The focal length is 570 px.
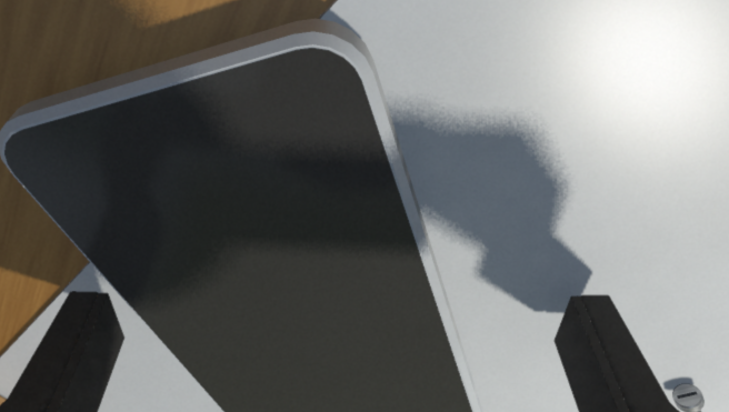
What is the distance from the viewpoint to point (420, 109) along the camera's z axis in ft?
0.357

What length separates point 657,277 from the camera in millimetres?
140

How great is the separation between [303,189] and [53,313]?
89mm

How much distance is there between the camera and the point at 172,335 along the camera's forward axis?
14.4 cm

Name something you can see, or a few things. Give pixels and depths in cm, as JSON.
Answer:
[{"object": "phone", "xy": [267, 243], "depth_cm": 12.1}, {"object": "bolt", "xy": [690, 402], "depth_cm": 16.6}]

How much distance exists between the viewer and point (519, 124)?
0.365 feet

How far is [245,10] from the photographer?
9.7 centimetres

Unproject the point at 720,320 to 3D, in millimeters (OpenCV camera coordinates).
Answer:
(91, 29, 151)

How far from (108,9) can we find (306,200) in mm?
49

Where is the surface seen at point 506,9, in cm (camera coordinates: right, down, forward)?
(2.3, -3.3, 9.6)

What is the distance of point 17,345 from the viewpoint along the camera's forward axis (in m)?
0.162

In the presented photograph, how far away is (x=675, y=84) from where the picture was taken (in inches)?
4.15

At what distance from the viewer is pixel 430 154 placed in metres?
0.116
